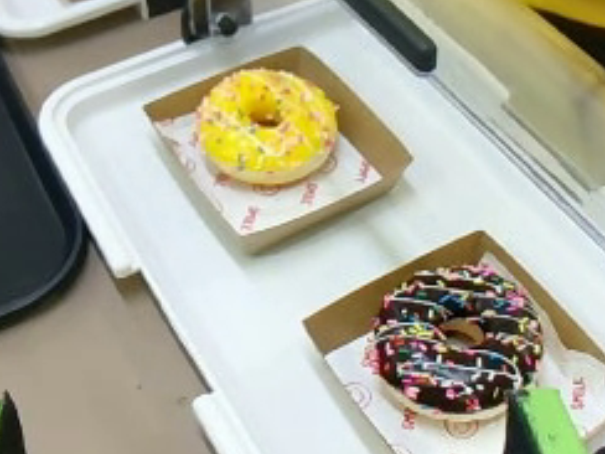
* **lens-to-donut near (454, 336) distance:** 0.465 meters
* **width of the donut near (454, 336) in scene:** 0.092 meters
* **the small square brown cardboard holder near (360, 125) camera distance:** 0.605 meters
